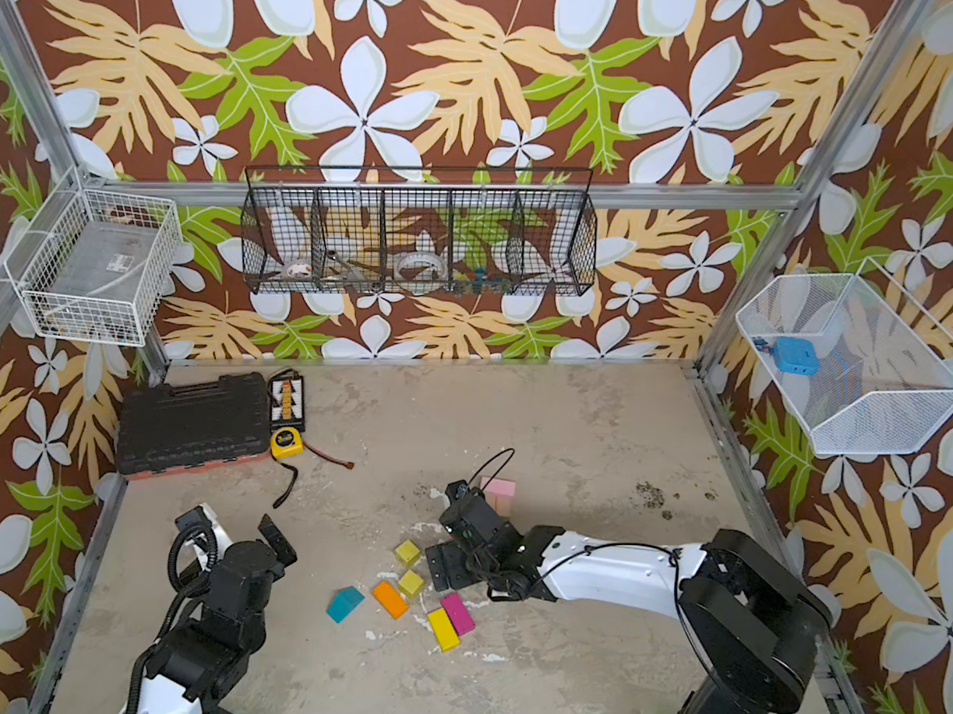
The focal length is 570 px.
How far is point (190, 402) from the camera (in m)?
1.108
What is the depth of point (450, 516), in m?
0.732
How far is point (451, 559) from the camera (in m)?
0.821
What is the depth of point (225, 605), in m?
0.604
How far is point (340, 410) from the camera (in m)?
1.150
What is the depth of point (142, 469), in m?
1.021
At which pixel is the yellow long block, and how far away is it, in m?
(444, 630), 0.866 m
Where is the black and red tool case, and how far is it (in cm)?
(161, 427), 106.5 cm
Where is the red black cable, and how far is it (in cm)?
(349, 464), 106.6 cm
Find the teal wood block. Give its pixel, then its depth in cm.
(347, 601), 88.1 cm
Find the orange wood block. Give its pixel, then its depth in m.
(382, 591), 0.902 m
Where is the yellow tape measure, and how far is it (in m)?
(286, 442), 1.066 m
